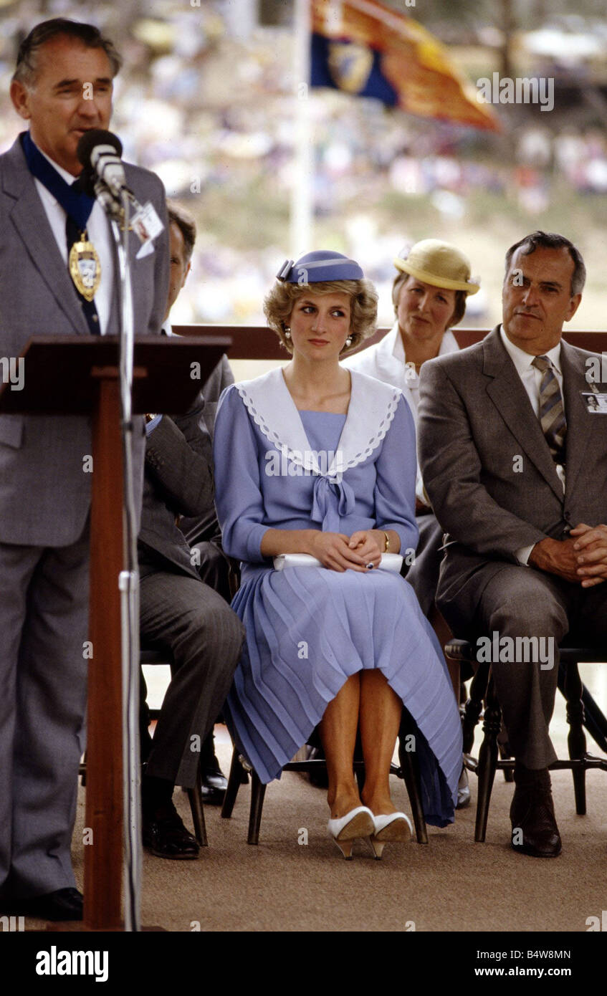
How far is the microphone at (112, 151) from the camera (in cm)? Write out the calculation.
Edge pixels: (93, 129), (93, 196)
Real size across the view ≈ 10.1 cm
Apparent size = 196 − 129 = 67 px
Focal length ≈ 2540 px
Distance from the camera = focal length × real size / apparent size = 2540 × 10.1 / 67 = 382.9 cm
